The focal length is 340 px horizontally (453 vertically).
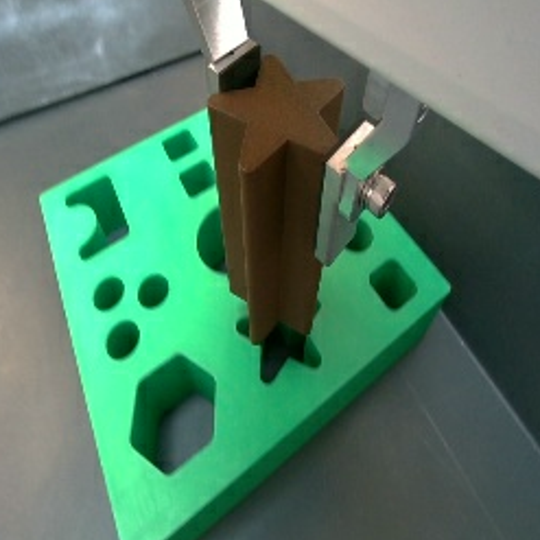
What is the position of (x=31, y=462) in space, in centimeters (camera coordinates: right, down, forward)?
(-16.5, 10.0, 23.0)

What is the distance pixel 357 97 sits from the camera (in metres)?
0.322

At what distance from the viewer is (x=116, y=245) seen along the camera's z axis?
250 mm

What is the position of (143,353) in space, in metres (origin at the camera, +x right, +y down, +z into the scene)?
(-0.080, 0.039, 0.212)

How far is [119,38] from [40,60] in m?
0.093

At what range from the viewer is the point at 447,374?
0.839 feet

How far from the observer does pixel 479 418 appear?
24.1 cm

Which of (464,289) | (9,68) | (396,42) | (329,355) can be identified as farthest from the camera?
(9,68)

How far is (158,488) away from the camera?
0.178 m

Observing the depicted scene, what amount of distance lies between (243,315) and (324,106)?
12.3 cm

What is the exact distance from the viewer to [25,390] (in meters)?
0.253

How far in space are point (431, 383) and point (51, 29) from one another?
49.6 centimetres

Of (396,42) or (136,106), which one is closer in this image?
(396,42)

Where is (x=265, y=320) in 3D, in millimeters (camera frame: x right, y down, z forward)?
(-2, 19, 172)

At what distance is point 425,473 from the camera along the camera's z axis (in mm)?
226

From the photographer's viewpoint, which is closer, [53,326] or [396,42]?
[396,42]

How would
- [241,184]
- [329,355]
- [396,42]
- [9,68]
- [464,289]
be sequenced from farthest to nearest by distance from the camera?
[9,68], [464,289], [329,355], [241,184], [396,42]

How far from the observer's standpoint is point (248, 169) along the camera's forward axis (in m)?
0.111

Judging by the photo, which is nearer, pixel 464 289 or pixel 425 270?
pixel 425 270

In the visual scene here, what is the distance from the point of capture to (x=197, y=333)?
0.218 metres

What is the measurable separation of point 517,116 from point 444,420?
0.220 metres

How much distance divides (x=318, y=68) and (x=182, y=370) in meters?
0.271

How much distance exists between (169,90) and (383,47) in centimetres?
39.9
